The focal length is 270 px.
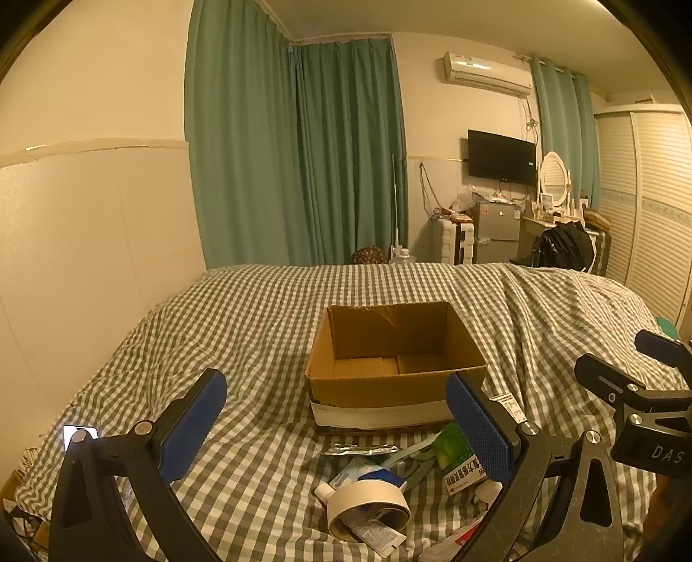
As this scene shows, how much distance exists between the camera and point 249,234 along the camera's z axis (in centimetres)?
137.7

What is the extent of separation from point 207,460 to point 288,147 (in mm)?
2229

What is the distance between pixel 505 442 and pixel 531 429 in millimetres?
12

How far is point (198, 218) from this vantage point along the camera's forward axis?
2.879 ft

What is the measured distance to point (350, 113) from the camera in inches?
82.83

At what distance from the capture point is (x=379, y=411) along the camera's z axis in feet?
1.05

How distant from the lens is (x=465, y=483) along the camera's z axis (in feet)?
0.73

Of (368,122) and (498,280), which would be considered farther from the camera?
(368,122)

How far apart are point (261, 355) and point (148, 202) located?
1.835 feet

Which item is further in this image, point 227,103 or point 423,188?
point 423,188

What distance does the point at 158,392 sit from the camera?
1.322ft

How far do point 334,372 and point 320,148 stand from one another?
236.2 cm

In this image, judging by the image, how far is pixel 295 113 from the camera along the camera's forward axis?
6.766 feet

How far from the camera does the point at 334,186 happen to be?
2384mm

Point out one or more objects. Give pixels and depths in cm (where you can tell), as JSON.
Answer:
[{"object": "tube", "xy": [371, 530]}, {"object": "open cardboard box", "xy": [389, 385], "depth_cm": 30.4}]

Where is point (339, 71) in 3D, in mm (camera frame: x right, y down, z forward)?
(43, -2166, 1895)

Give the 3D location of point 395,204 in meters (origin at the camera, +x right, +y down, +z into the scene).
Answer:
(0.574, -0.874, 2.405)

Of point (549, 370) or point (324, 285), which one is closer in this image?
point (549, 370)
